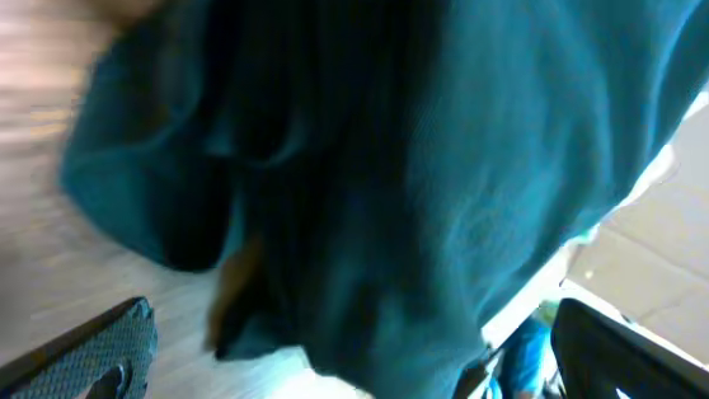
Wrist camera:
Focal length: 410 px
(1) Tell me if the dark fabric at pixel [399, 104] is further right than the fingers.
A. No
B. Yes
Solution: B
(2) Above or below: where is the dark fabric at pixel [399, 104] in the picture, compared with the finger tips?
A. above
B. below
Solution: A
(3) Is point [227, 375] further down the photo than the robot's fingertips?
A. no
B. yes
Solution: B
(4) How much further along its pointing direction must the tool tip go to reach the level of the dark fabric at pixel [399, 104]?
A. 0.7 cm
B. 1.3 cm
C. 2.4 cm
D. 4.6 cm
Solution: C
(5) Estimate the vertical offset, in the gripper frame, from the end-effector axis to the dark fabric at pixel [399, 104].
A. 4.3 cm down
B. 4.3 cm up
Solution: B
